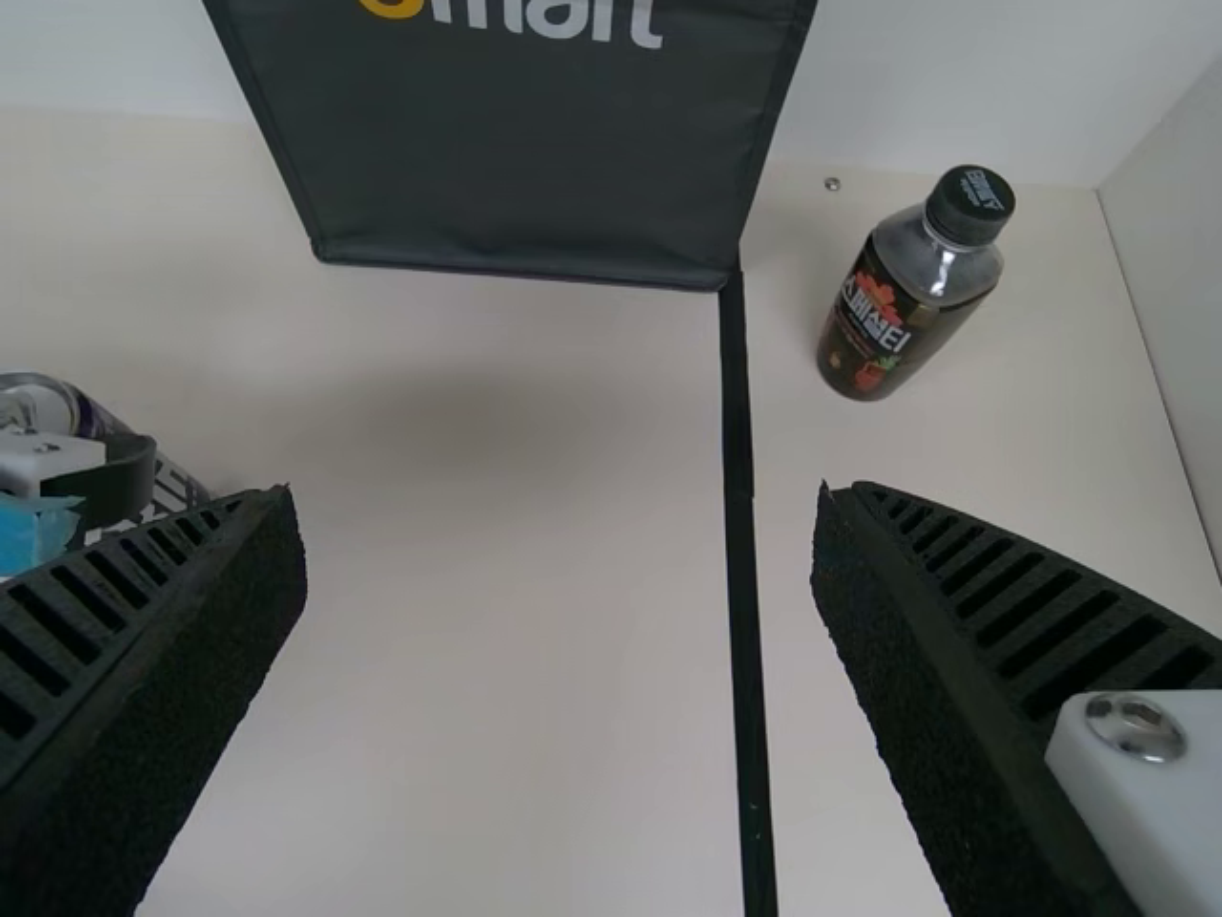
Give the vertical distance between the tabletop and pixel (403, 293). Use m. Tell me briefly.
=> It's 0.000 m up.
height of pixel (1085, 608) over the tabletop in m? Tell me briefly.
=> It's 0.358 m up.
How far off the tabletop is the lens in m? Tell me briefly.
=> The camera is at 0.432 m.
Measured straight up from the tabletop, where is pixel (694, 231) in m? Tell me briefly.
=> It's 0.053 m up.
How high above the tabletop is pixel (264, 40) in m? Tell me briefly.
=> It's 0.166 m up.
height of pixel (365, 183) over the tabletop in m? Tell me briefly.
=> It's 0.072 m up.
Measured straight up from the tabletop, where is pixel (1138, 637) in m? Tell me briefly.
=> It's 0.360 m up.
